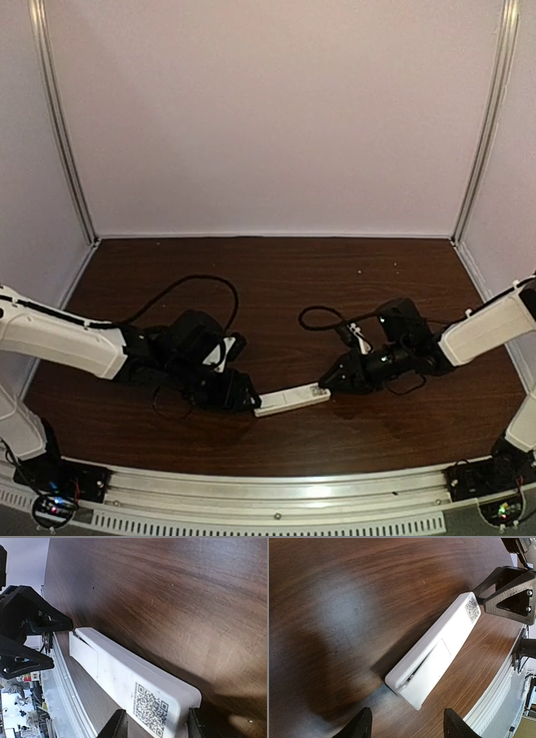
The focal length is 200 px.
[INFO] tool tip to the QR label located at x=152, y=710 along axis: 0.8 cm
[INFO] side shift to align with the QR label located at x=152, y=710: left by 0.3 cm
